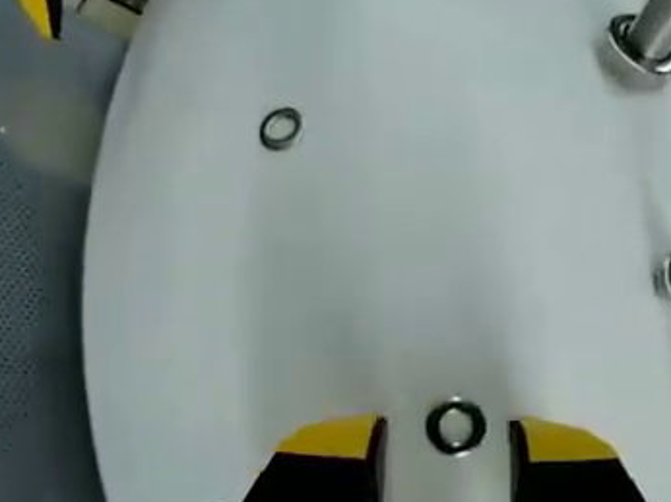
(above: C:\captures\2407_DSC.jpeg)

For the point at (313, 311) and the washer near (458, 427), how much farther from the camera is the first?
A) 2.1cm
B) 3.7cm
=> A
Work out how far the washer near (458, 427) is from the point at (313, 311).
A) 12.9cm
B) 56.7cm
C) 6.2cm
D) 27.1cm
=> C
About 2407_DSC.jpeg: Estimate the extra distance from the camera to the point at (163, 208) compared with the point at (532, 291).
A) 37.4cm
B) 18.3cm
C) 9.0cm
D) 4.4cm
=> D
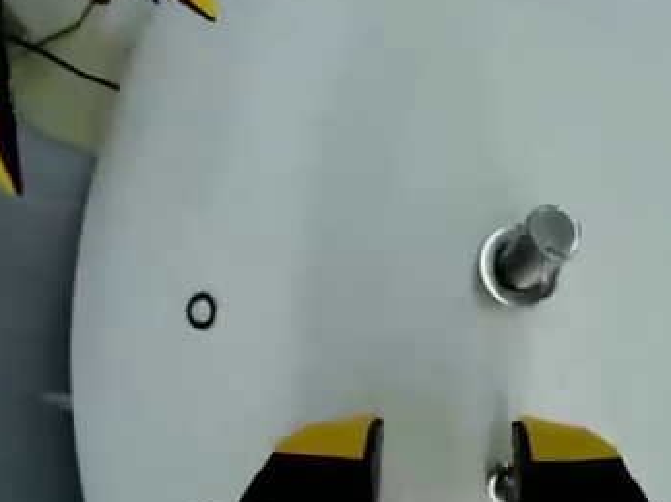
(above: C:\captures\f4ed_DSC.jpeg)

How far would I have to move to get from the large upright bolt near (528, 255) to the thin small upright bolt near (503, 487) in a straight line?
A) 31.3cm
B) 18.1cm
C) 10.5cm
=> C
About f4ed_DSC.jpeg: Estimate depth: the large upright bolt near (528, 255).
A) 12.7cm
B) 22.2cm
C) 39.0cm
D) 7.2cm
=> A
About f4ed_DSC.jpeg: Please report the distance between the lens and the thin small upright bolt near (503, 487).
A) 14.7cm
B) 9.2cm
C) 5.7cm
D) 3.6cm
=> A
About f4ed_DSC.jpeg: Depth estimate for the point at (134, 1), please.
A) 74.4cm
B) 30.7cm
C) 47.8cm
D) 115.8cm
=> B
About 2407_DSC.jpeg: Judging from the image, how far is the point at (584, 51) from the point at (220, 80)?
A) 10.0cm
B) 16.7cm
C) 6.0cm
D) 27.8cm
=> B
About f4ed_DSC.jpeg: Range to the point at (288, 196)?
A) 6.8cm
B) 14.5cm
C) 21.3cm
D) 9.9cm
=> C
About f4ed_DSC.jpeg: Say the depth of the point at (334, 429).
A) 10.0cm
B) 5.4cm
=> A
